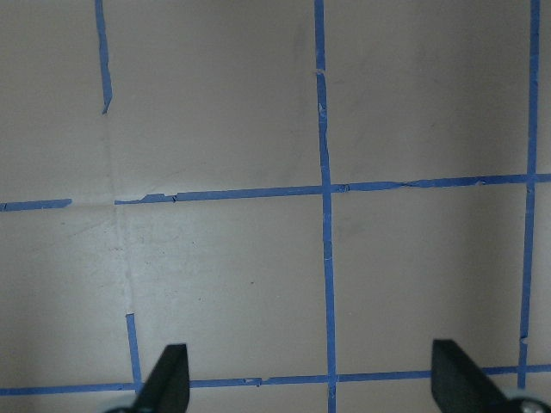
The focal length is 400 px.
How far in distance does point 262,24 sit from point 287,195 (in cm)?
19.5

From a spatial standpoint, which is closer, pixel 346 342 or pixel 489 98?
pixel 489 98

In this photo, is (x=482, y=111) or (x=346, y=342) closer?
(x=482, y=111)

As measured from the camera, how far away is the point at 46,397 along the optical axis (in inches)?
20.17

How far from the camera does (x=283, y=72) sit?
0.453m

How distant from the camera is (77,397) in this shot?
512mm

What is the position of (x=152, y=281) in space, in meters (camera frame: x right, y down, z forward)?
(-0.157, 0.096, 0.489)

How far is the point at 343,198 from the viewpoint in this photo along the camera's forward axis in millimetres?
472

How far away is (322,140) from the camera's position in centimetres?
46.3

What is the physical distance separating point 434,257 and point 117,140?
1.319 feet

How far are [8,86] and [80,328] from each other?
0.991 feet

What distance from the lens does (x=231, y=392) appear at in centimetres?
50.9

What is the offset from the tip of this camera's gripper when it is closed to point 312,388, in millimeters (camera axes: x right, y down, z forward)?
(31, 176, 348)

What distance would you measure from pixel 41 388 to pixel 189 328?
8.38 inches

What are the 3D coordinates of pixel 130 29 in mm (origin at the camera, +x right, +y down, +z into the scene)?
(-169, -196, 447)

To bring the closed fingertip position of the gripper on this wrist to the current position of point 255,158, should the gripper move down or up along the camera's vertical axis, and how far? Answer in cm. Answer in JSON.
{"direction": "up", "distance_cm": 11.3}

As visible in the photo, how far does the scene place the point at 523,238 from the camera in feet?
1.566

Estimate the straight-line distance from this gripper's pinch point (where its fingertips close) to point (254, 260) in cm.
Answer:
32.7

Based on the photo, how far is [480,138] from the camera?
0.461m

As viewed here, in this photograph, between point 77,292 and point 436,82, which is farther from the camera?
point 77,292

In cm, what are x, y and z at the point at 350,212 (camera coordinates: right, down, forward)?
(8.4, 1.0, 47.5)

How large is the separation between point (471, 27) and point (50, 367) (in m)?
0.654

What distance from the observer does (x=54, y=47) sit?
0.450 meters

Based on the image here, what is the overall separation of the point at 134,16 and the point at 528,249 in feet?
1.754

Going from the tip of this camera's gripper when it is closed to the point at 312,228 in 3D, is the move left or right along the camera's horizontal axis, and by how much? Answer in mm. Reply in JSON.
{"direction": "right", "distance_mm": 28}
